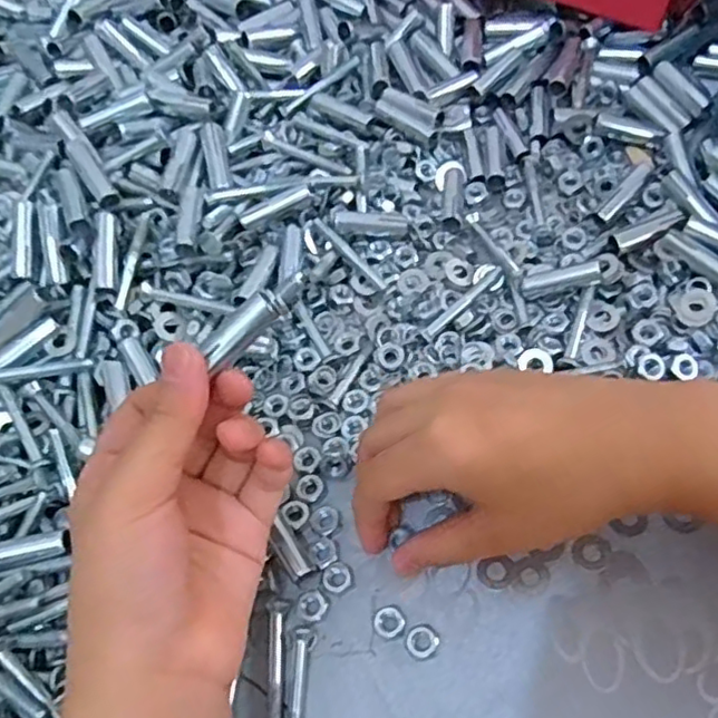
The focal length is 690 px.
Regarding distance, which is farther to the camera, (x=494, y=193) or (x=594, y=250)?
(x=494, y=193)

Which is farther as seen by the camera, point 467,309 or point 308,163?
point 308,163

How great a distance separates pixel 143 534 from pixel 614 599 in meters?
0.188

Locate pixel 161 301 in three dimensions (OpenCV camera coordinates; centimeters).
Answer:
(-9.9, -2.8, 37.2)

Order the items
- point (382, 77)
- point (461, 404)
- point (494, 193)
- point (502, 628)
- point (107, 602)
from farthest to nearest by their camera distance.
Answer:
point (382, 77), point (494, 193), point (502, 628), point (461, 404), point (107, 602)

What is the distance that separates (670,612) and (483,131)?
282mm

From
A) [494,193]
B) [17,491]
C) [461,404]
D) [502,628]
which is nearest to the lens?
[461,404]

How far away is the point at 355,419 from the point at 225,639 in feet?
0.414

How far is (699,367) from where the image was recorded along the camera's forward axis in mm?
319

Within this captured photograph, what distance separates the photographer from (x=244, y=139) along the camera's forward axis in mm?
409

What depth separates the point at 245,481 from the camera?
0.274m

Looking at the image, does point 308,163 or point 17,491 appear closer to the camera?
point 17,491

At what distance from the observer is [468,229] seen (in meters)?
0.379

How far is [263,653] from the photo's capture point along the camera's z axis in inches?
11.31

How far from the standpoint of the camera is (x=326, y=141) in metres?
0.409

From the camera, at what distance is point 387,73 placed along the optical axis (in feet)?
1.444

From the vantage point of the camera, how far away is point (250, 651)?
291 millimetres

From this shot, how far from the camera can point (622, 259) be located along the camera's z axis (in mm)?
347

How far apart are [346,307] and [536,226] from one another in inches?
4.37

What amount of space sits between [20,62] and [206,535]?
0.361 metres

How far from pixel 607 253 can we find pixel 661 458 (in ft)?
0.489

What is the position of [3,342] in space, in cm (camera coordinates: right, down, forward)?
(-17.4, -0.6, 36.7)

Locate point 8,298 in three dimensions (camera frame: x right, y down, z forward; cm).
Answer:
(-17.7, -2.9, 38.0)
